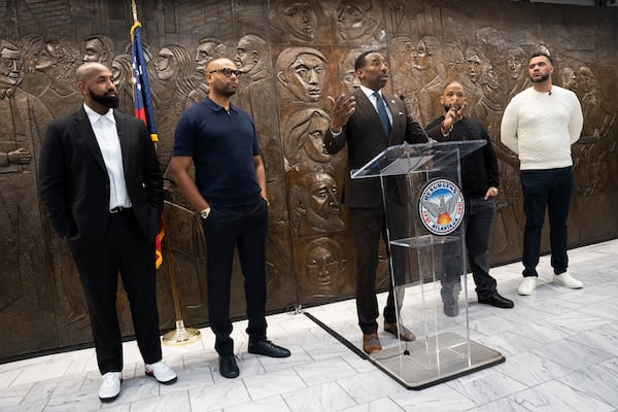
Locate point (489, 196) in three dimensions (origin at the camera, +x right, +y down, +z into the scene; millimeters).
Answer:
(1382, -75, 3172)

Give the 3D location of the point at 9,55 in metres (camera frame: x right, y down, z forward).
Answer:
(-2.10, -1.06, 2.90)

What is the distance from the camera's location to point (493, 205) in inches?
127

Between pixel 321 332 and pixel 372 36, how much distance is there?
262 cm

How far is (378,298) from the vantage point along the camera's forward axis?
365 cm

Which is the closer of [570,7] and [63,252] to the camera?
[63,252]

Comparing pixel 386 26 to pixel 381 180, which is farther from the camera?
pixel 386 26

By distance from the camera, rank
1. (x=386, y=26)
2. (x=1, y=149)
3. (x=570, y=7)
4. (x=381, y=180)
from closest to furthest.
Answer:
(x=381, y=180) < (x=1, y=149) < (x=386, y=26) < (x=570, y=7)

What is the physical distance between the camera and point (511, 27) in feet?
14.5

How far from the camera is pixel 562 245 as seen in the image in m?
3.64

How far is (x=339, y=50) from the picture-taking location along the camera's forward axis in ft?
12.1

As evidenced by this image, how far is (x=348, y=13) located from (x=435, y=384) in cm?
308

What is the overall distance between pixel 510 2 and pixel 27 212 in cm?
493

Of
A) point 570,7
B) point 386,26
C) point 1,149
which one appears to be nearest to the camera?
point 1,149

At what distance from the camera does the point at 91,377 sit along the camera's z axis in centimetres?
260

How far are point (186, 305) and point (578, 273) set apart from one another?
3.54 m

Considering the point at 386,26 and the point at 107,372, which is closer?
the point at 107,372

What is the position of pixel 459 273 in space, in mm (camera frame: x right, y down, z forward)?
(836, 374, 2297)

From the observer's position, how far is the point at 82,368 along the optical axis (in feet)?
9.07

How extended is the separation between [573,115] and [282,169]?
99.7 inches

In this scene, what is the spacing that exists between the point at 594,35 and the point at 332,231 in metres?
4.02

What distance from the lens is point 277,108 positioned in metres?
3.49

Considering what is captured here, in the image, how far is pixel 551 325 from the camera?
276 centimetres
